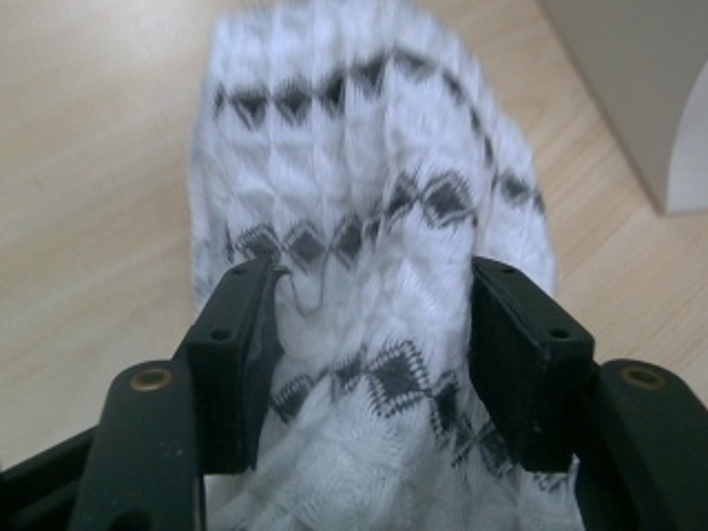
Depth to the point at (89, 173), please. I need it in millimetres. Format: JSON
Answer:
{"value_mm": 139}
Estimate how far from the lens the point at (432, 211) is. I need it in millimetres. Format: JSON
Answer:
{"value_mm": 94}
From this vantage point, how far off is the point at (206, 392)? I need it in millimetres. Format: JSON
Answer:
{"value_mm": 69}
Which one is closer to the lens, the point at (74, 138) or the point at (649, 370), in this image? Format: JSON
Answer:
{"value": "point at (649, 370)"}
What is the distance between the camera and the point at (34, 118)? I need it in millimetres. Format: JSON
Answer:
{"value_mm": 144}
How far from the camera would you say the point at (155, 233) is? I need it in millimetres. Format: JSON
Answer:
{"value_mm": 133}
